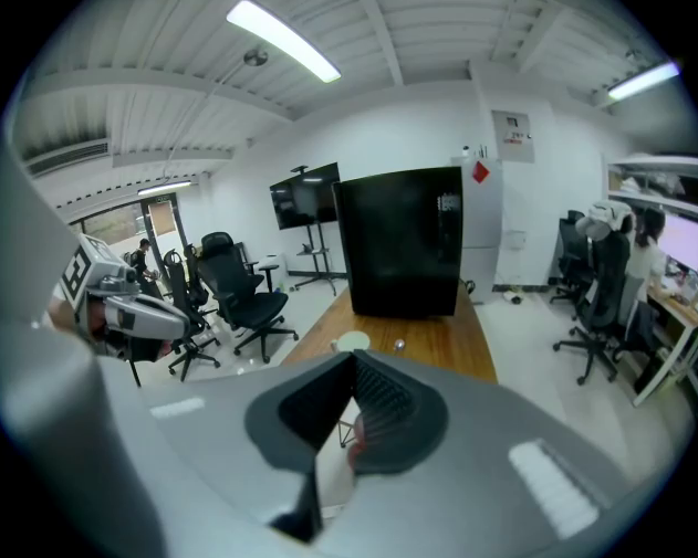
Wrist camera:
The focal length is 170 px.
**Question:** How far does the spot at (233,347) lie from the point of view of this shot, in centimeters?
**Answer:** 151.0 cm

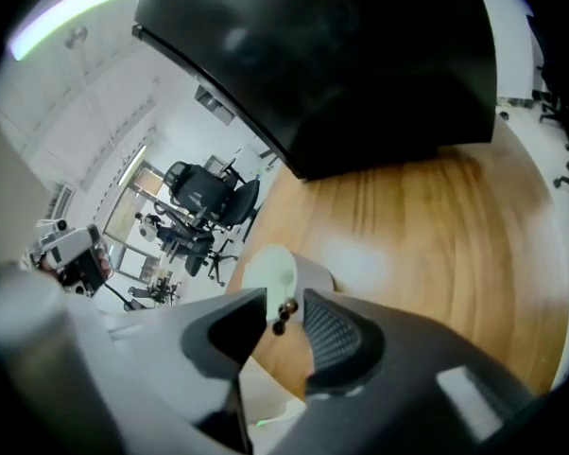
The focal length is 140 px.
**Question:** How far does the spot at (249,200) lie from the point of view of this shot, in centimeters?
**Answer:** 123.1 cm

